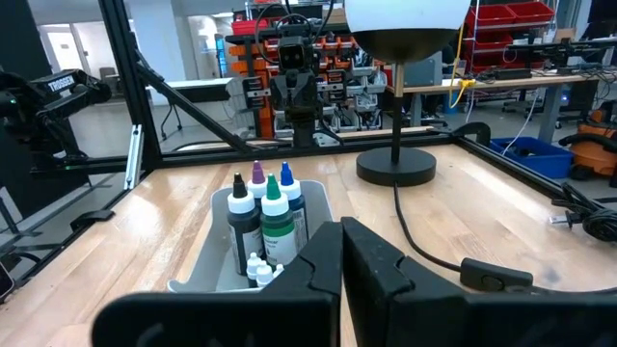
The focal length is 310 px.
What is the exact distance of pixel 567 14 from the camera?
11.930 feet

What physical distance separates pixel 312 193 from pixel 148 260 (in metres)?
0.23

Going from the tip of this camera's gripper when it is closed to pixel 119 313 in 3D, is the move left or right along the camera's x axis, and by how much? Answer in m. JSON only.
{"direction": "left", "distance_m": 0.032}

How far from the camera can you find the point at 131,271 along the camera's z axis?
38.5 centimetres

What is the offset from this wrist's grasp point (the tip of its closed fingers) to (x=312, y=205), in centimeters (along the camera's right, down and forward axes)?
(-0.9, 1.9, 27.6)

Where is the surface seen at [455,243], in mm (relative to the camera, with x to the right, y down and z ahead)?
(182, 86, 394)

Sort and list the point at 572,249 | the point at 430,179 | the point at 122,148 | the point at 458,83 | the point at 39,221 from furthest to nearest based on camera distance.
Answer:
the point at 122,148, the point at 39,221, the point at 458,83, the point at 430,179, the point at 572,249

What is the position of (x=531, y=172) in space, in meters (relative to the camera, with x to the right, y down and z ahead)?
(0.382, -0.005, 0.539)

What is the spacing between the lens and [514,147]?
2543mm

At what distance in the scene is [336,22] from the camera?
2.18 meters

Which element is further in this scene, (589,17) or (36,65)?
(589,17)

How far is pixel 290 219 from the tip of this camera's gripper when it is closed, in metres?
0.22

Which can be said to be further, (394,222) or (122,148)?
(122,148)

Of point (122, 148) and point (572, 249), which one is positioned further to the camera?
point (122, 148)

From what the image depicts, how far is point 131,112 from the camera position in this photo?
68.5 centimetres

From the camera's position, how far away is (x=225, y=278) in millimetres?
356

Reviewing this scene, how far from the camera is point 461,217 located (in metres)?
0.45

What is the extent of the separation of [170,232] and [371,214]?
0.992ft

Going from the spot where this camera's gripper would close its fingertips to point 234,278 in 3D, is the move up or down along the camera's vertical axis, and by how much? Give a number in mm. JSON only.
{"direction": "down", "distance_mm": 99}

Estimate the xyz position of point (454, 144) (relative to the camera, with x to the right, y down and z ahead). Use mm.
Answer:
(343, -74, 749)

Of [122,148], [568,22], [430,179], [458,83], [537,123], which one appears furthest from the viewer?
[568,22]

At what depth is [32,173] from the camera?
2.350 feet

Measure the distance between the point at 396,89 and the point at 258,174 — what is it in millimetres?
333

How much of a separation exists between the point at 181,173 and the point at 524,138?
2.74m

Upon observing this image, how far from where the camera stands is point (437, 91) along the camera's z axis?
212.9cm

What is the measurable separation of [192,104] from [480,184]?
610mm

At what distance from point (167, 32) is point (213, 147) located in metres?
4.43
